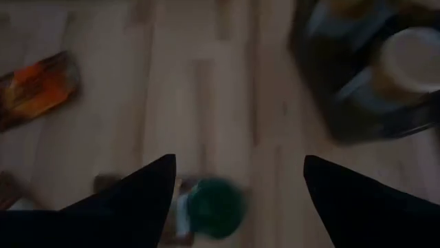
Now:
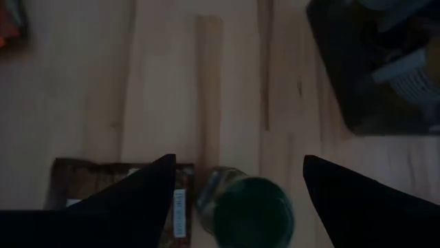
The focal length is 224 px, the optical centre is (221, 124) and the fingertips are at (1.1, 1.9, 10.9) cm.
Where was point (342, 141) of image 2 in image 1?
[326, 150]
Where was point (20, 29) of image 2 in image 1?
[77, 84]
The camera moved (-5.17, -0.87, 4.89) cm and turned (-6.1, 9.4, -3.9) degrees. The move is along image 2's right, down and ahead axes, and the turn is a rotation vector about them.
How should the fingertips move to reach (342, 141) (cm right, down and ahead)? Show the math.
In image 1: (326, 150)
Lens distortion: small
With the camera's turn undone = (326, 150) rotated by (6.1, -9.4, 3.9) degrees = (282, 131)
Parallax in x = 282 - 342 = -60 px
Pixels from centre = 282 - 221 = 61 px
Depth = (focal length × move right - pixels from centre × move ahead) / parallax = (224 × (-5.17) - 61 × 4.89) / (-60) = (-1158.08 - 298.29) / (-60) = -1456.37 / (-60) = 24.3 cm
Right of the camera = (x - centre x) × depth / focal length = (342 - 221) × 24.3 / 224 = 13.1 cm
Down from the camera = (y - centre y) × depth / focal length = (141 - 124) × 24.3 / 224 = 1.8 cm
Offset = (right, down, depth) - fingertips = (13.1, 1.8, 24.3) - (1.1, 1.9, 10.9) = (12.0, -0.1, 13.4) cm
Between the fingers? no
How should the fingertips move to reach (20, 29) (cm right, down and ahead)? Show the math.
In image 1: (77, 84)
Lens distortion: small, but there's too little parallax to triangulate reliably
Depth ≈ 20.1 cm
Right of the camera ≈ -18.3 cm
Down from the camera ≈ -8.7 cm
Offset = (right, down, depth) - fingertips = (-18.3, -8.7, 20.1) - (1.1, 1.9, 10.9) = (-19.4, -10.6, 9.2) cm
Between the fingers? no
